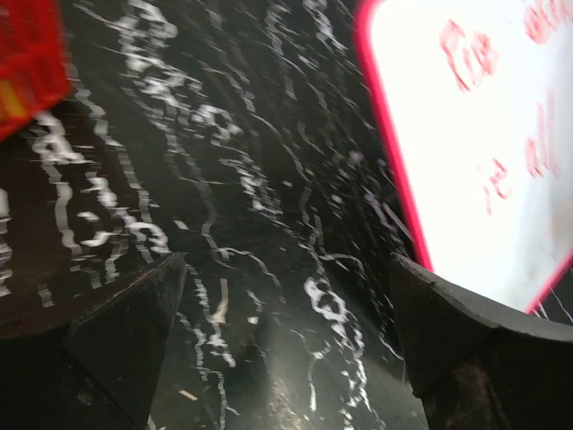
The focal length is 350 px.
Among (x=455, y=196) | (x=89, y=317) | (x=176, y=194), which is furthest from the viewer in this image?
(x=176, y=194)

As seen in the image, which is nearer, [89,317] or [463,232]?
[89,317]

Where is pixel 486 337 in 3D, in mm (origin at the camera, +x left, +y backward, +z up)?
(-44, -77, -26)

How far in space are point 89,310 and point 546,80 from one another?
0.337 meters

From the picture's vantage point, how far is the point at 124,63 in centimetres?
32.9

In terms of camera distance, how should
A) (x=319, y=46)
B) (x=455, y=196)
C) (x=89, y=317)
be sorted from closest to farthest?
(x=89, y=317), (x=455, y=196), (x=319, y=46)

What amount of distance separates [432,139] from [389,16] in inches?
2.77

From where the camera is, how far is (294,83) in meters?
0.373

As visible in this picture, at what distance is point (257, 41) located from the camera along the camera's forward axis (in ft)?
1.259

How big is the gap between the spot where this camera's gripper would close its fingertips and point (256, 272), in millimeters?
137

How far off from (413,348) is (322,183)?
22.9 centimetres

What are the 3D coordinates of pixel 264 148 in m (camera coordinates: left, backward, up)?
(0.022, -0.331, 0.066)

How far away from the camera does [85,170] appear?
0.916 ft

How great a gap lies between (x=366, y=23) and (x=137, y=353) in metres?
0.170

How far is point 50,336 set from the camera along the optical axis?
0.066 meters

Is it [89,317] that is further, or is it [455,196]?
[455,196]

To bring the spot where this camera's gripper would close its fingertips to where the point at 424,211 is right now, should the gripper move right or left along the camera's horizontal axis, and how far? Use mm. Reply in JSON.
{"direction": "right", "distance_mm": 83}

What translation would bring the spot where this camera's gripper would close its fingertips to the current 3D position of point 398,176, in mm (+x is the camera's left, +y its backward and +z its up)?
(-64, -45, 42)

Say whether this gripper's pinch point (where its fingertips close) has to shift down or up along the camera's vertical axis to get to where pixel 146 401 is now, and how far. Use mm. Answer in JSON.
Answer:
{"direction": "down", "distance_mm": 41}

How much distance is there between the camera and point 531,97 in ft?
0.855

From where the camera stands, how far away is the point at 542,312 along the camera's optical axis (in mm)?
324

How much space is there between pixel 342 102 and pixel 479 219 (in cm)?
20.2

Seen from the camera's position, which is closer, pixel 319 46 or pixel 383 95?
pixel 383 95

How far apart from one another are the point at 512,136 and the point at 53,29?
13.11 inches

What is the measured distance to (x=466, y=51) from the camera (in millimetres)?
205

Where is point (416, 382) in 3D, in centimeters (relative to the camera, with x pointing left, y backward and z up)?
(-4.2, -11.3, -5.4)

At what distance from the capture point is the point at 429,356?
0.103 metres
